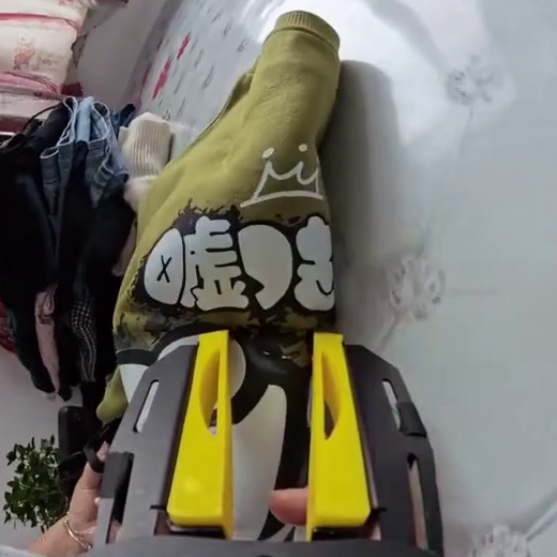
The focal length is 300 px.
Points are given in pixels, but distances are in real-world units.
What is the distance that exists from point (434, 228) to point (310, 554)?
0.624ft

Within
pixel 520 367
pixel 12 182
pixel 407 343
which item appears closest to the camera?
pixel 520 367

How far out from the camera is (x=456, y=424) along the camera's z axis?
0.473ft

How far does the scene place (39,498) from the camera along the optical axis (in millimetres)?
832

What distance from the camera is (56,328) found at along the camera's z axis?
684 millimetres

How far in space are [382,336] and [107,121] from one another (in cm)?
78.7

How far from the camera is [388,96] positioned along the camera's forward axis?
0.225 m

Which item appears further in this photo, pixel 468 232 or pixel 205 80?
pixel 205 80

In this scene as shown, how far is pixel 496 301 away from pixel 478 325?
17 mm

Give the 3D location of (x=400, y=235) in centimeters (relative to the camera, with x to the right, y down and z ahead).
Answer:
(8.3, -3.2, 20.1)

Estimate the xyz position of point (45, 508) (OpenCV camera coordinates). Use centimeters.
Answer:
(-107.1, 99.9, 83.0)

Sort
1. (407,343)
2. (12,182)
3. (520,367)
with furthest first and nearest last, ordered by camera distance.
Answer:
(12,182)
(407,343)
(520,367)

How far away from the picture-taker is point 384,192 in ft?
0.715

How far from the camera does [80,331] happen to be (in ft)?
2.509

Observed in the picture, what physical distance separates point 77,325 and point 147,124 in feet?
1.927

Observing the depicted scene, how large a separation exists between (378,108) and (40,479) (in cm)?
176.2

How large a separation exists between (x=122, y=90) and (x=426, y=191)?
7.259 ft

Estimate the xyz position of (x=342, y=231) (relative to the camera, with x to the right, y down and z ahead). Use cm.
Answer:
(5.1, -3.8, 24.3)

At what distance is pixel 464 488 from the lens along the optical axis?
0.128 metres

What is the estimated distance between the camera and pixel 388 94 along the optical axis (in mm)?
225

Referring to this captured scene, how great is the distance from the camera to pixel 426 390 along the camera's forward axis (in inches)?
6.47

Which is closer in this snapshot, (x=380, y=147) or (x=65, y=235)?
(x=380, y=147)

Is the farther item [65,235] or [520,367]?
[65,235]
